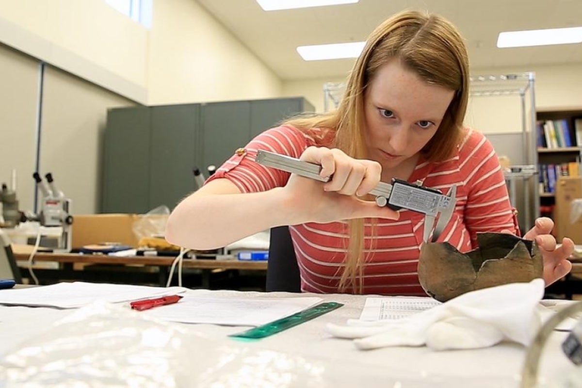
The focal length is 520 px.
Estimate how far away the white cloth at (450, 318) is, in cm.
43.5
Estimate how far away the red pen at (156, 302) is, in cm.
70.8
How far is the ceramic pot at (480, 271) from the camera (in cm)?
64.3
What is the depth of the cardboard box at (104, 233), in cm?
272.9
